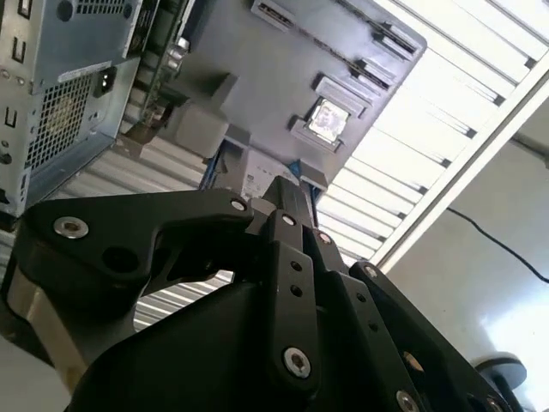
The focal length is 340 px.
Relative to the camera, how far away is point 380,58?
0.32m

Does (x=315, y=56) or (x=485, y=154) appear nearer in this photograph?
(x=315, y=56)

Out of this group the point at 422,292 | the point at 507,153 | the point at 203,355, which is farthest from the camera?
the point at 422,292

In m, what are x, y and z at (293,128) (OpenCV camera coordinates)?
(0.020, -0.078, 0.342)

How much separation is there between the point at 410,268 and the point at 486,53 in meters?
1.10

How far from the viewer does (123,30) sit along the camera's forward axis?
0.25 metres

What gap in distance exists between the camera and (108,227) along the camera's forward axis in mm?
75

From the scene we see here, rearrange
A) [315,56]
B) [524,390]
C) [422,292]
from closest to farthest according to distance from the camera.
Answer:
[315,56] → [422,292] → [524,390]

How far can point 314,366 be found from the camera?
2.47 inches

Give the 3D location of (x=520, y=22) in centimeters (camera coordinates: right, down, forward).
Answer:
(22.7, -16.8, 30.9)

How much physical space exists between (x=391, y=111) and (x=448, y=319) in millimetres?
1528

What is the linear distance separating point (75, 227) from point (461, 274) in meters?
1.52

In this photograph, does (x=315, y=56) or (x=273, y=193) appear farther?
(x=315, y=56)

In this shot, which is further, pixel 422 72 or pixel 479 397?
pixel 422 72

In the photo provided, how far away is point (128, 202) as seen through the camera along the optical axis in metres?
0.09

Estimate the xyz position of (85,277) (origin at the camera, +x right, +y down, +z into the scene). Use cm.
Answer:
(-3.6, 1.4, 6.4)

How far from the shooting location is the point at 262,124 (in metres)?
0.35

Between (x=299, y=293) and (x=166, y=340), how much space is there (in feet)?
0.11

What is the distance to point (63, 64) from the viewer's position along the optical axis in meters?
0.19

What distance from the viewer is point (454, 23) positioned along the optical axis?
0.31 m

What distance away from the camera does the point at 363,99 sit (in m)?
0.33

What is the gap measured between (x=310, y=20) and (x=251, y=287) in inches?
11.24
